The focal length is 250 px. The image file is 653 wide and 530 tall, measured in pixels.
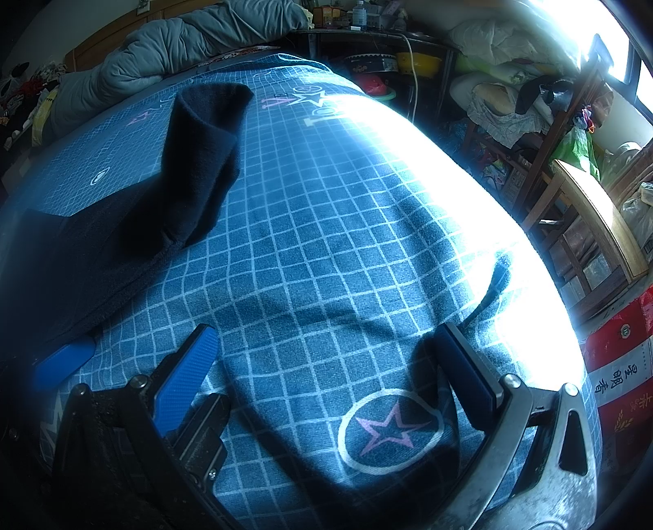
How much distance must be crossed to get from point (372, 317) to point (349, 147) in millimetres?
140

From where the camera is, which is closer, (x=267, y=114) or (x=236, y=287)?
(x=236, y=287)

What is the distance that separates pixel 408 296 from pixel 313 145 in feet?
0.480

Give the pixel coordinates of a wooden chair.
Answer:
[592,212]

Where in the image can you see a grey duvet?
(184, 53)

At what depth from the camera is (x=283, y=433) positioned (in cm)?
8.3

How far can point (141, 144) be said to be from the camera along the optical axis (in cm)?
27.2

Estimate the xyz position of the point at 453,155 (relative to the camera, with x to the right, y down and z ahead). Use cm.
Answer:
(66.8, -55.3, 107.6)

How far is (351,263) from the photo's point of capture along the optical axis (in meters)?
0.126

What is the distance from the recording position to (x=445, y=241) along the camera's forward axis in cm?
12.4

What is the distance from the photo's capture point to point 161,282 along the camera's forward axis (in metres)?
0.123

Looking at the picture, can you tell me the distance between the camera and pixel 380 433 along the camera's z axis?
8.2 centimetres

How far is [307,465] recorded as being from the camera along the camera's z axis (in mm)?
75

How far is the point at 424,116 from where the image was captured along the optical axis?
1.059m

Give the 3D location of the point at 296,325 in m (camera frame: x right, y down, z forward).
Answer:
(-0.012, 0.028, 0.110)

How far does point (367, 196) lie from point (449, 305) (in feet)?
0.275

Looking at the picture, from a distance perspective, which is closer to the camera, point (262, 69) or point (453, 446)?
point (453, 446)

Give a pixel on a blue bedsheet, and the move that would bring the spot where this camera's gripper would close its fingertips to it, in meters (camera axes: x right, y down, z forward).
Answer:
(327, 245), offset (0.001, -0.046, 0.004)

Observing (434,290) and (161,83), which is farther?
(161,83)

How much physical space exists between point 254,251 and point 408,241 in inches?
3.35
